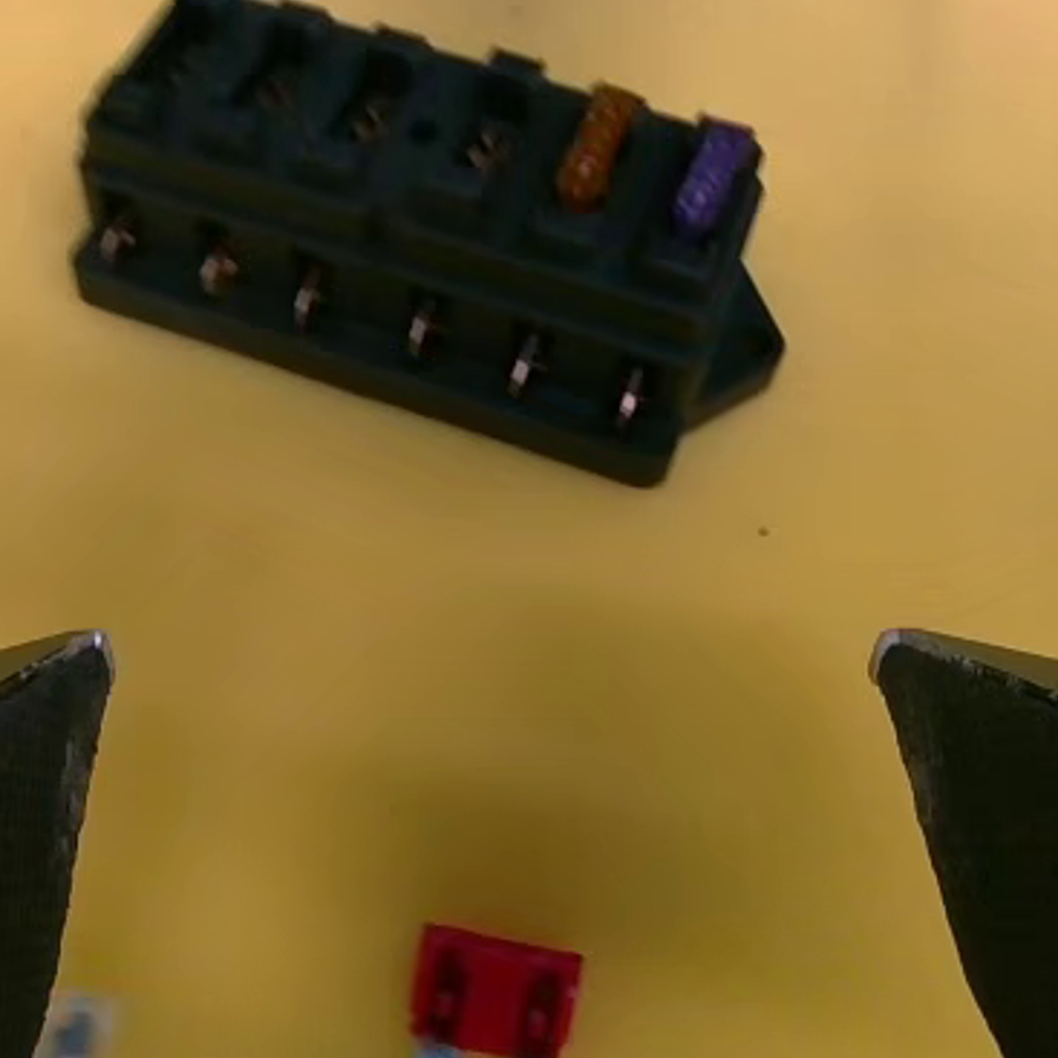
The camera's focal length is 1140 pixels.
Want the purple blade fuse located at (725, 151) closer to the image centre? Push it from which side, right or left?
right
Would the test x < width / 2 evaluate to true for the small black plastic fuse box located at (321, 194)?
yes
